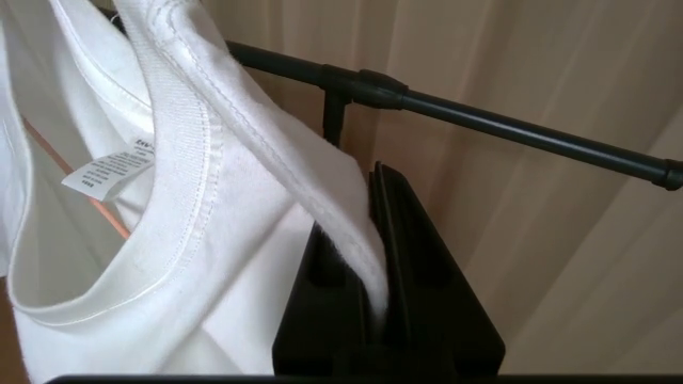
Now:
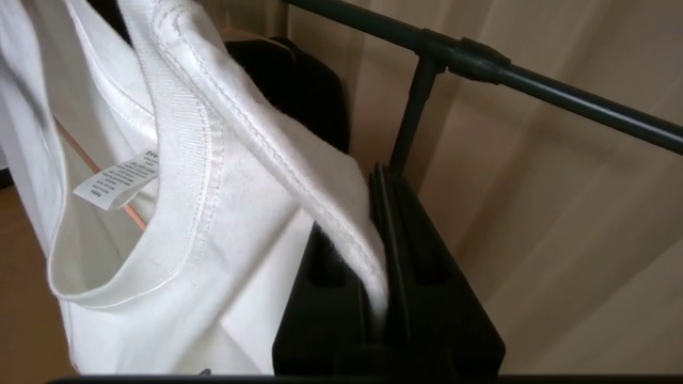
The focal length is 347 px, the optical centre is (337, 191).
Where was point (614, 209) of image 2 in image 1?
[535, 204]
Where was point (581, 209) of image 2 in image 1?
[507, 208]
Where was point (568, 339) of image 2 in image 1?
[521, 331]
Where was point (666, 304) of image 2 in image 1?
[594, 282]
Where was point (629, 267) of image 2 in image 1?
[558, 254]
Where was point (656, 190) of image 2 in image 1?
[565, 181]
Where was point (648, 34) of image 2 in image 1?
[528, 47]
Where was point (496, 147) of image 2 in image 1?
[423, 161]
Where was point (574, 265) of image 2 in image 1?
[513, 260]
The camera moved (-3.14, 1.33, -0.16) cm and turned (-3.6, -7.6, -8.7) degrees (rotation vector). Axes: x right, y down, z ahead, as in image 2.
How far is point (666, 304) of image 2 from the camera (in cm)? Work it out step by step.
Same point in image 1: (594, 282)
Lens distortion: too large to triangulate
Depth: about 55.2 cm
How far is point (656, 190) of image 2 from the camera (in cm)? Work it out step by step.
Same point in image 1: (565, 181)
Lens distortion: too large to triangulate
Depth: about 48.3 cm
